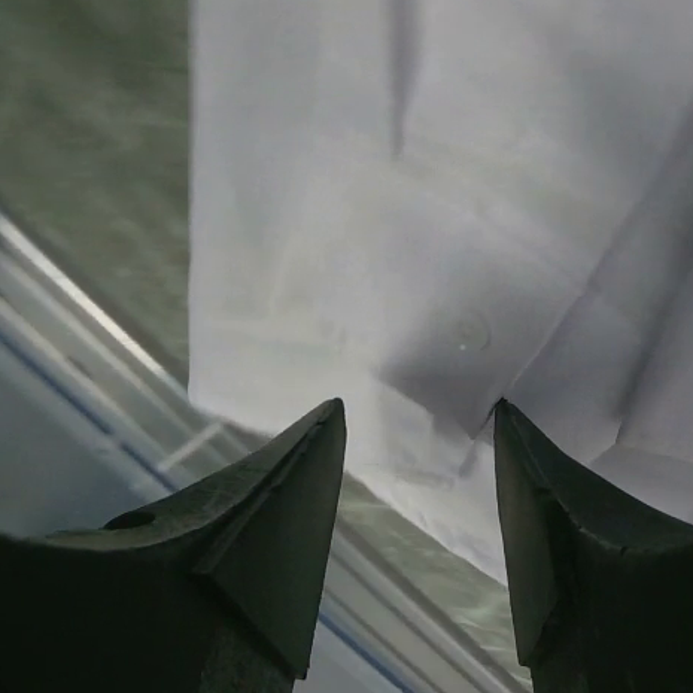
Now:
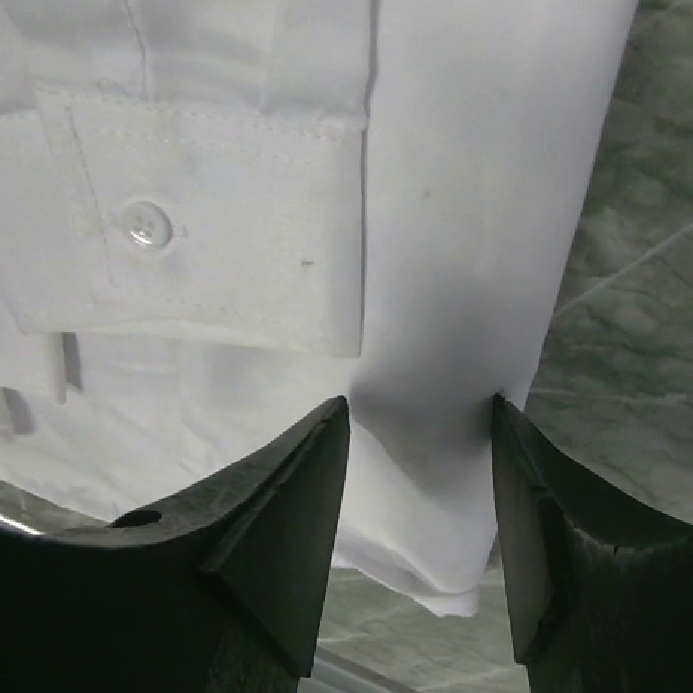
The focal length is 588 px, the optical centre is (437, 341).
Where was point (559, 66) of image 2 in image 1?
out of view
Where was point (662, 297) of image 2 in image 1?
out of view
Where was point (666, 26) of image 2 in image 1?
out of view
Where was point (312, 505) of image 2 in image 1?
on the gripper
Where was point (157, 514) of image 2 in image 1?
on the gripper
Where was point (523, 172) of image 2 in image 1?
out of view
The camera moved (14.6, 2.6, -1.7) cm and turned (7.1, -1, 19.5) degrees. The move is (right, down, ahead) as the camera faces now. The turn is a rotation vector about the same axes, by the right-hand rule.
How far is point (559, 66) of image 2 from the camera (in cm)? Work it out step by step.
Match in image 1: out of view, so can't triangulate
Depth: about 10.8 cm
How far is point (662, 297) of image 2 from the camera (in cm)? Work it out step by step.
Match in image 1: out of view, so can't triangulate
Depth: about 13.3 cm
